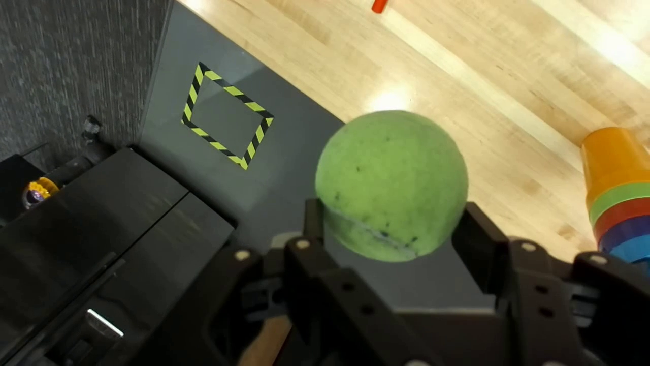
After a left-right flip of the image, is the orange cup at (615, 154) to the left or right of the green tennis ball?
Left

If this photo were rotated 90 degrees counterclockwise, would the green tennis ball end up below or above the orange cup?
Below

